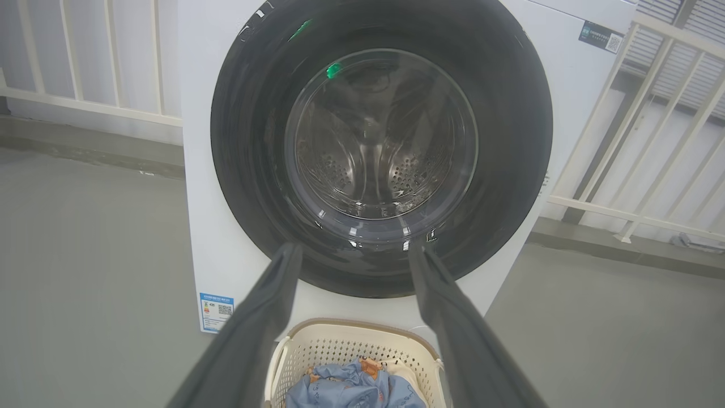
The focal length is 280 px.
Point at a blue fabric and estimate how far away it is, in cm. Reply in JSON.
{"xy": [358, 391], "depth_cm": 47.9}
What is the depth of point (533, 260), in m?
1.26
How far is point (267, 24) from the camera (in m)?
0.33
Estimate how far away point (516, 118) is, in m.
0.38
